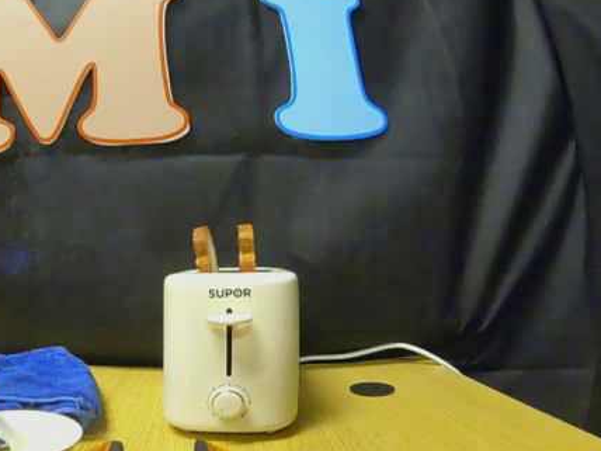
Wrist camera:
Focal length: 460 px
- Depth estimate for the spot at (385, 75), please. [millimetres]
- 650 mm from the camera.
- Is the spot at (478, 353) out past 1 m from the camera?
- no
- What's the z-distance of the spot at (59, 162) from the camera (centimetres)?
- 55.2 cm or so.
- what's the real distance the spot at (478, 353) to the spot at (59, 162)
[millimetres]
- Somewhere around 721 mm.
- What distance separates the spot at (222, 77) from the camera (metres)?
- The spot at (222, 77) sits about 0.609 m away.
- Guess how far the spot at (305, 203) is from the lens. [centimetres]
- The depth is 62.7 cm.
